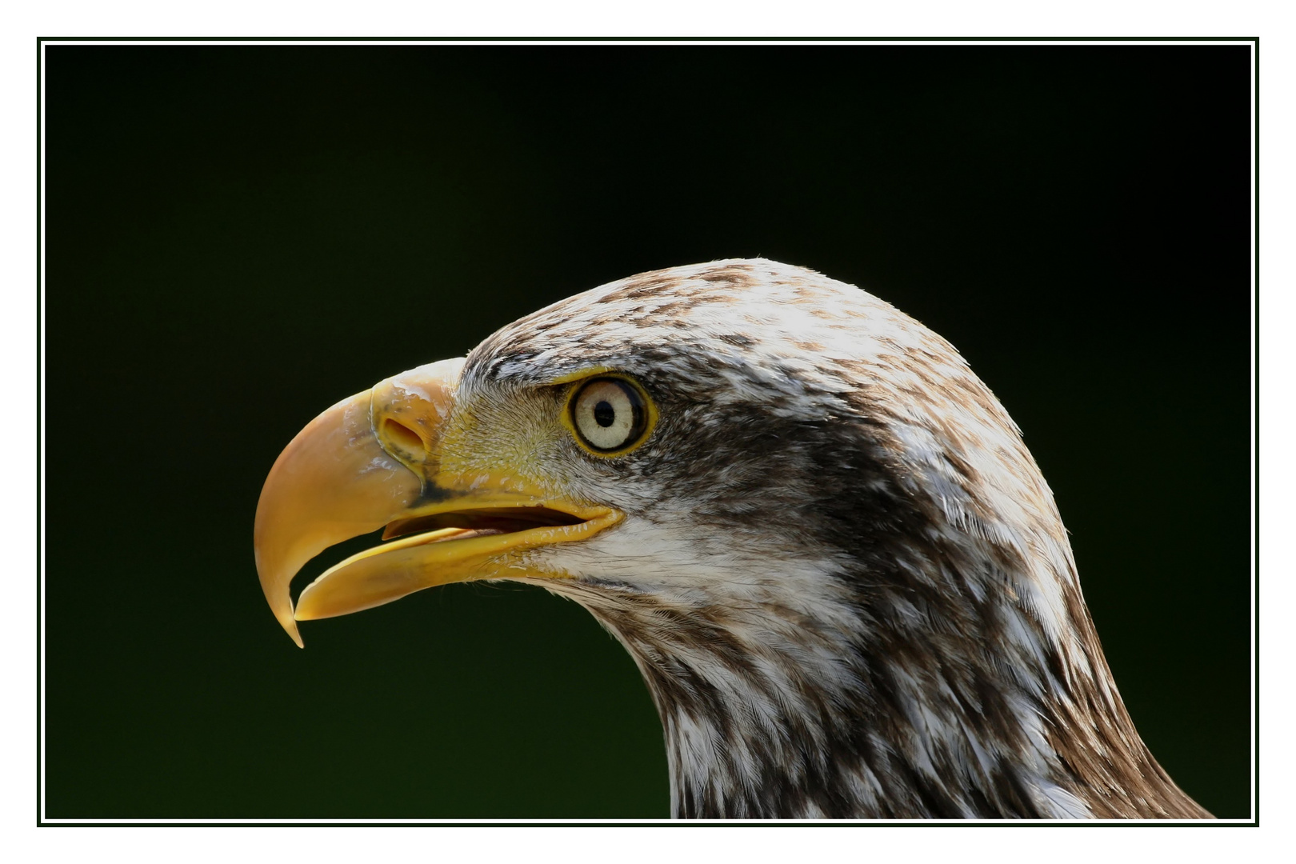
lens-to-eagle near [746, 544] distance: 30.5 cm
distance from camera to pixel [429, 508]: 32.3 cm
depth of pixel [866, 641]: 30.3 cm
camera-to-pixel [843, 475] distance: 29.4 cm
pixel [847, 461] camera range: 29.3 cm
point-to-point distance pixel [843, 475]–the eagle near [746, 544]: 2.6 cm
